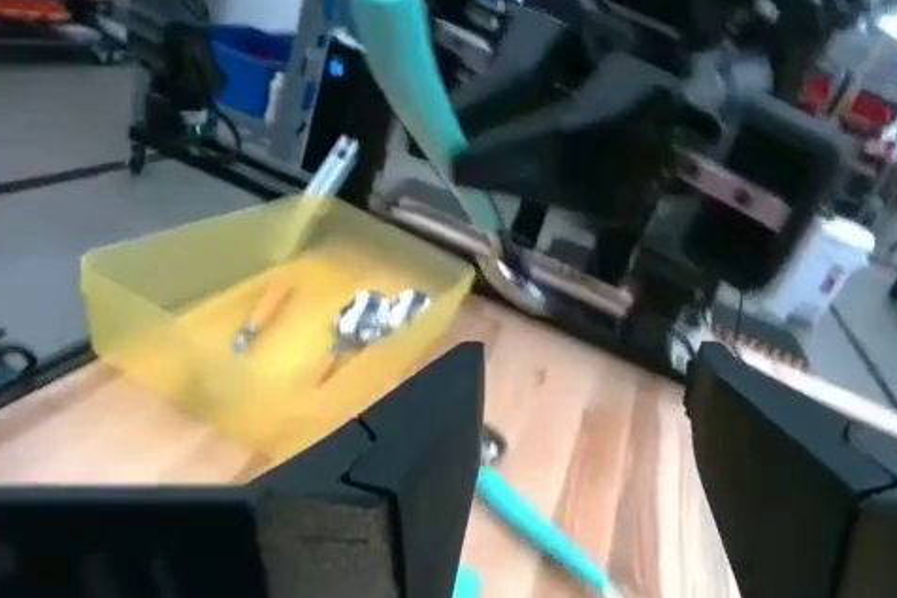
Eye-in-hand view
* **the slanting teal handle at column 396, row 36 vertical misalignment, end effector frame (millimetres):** up by 56
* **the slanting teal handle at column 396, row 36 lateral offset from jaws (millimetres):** left by 41
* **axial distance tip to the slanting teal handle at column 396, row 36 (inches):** 2.1
